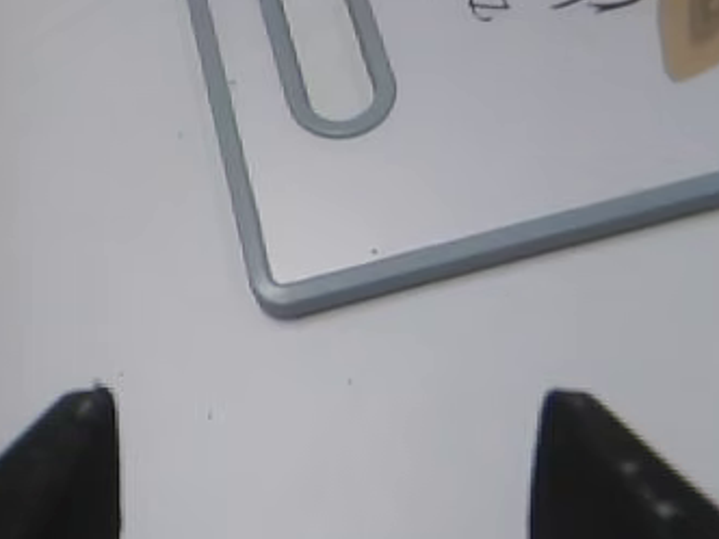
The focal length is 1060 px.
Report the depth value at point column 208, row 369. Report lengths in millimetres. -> 339 millimetres
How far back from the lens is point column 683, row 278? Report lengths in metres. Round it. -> 0.34 metres
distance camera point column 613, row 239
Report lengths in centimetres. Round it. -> 35 centimetres
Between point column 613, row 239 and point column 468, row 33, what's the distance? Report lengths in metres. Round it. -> 0.09 metres
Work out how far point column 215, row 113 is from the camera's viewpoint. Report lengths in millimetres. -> 374 millimetres
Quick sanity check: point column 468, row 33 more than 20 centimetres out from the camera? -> Yes
